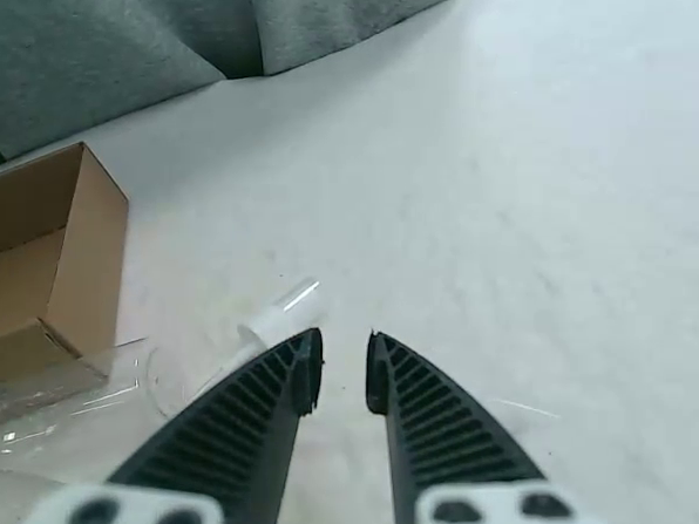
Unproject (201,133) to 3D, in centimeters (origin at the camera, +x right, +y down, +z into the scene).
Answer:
(-11.4, -9.9, 40.8)

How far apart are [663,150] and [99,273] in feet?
1.001

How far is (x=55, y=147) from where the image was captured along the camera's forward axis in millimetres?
442

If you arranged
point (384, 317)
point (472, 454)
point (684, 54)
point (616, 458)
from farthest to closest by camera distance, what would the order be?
point (684, 54)
point (384, 317)
point (616, 458)
point (472, 454)

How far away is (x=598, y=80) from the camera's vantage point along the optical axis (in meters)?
0.319

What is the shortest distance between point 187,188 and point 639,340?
0.286 metres

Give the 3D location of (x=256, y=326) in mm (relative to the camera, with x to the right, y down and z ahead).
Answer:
(-41, 28, 231)

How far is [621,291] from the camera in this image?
219 millimetres

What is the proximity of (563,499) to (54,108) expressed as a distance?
1.500ft

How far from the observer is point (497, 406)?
0.202m

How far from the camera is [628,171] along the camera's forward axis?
0.863ft

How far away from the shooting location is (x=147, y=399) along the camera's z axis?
0.248 meters

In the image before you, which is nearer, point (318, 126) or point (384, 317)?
point (384, 317)

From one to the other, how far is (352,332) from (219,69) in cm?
29.5

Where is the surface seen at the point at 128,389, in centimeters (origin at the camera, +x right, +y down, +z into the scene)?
(-10.5, 6.1, 25.5)

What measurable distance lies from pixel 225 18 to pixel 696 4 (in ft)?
1.084

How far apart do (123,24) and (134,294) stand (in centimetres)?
21.0

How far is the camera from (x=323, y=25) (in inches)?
16.20

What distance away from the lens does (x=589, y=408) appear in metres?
0.191

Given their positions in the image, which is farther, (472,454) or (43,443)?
(43,443)

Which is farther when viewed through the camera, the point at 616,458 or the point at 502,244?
the point at 502,244

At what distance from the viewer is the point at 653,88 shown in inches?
11.83

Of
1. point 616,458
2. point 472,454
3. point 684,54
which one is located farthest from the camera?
point 684,54
